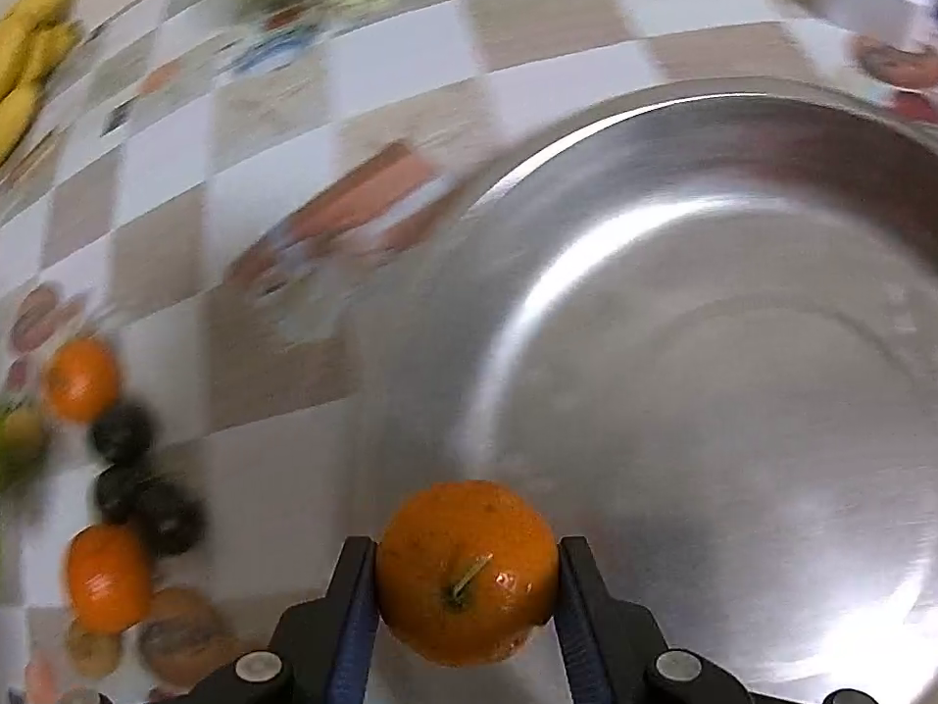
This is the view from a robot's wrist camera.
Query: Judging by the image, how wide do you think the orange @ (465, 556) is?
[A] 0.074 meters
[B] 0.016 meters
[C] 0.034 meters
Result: [C]
